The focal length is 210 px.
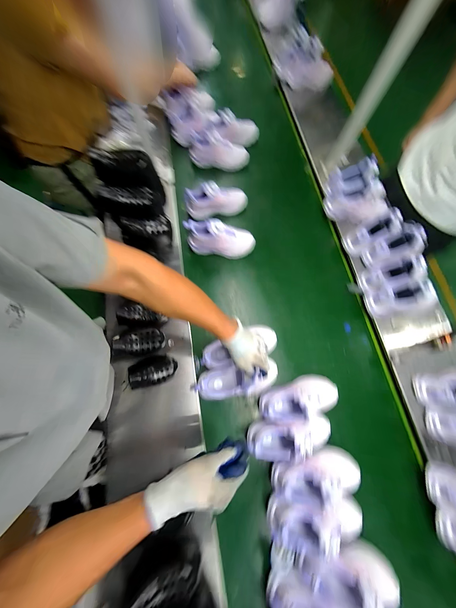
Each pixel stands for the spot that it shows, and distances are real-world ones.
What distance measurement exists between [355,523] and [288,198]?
3.380ft

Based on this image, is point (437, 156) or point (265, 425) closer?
point (265, 425)

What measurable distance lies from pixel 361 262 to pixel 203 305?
64.7 centimetres

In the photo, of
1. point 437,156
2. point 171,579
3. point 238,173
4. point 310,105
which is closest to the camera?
point 171,579

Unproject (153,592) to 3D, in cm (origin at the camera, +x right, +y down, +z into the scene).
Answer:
(-13.4, 51.7, 37.6)

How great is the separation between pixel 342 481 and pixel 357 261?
2.213ft

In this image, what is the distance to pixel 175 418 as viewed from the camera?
726 mm

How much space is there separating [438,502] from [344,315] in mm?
506

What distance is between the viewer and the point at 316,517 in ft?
1.456

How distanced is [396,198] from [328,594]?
111.0cm

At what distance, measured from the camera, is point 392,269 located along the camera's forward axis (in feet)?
2.026

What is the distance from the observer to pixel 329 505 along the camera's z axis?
1.414 feet

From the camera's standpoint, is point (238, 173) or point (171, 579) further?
point (238, 173)

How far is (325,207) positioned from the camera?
0.758 m

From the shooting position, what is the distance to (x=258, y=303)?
801mm

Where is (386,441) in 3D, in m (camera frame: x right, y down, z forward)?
(0.477, 0.413, 0.631)

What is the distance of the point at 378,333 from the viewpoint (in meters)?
0.650

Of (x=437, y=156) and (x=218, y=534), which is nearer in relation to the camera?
(x=218, y=534)

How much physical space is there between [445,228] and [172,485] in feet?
3.320

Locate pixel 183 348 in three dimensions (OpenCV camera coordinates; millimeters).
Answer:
(-163, 164, 777)

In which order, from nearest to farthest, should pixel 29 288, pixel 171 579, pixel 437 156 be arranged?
pixel 29 288
pixel 171 579
pixel 437 156

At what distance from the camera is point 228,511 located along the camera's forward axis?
55.0 centimetres

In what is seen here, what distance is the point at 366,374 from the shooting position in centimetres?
70.1
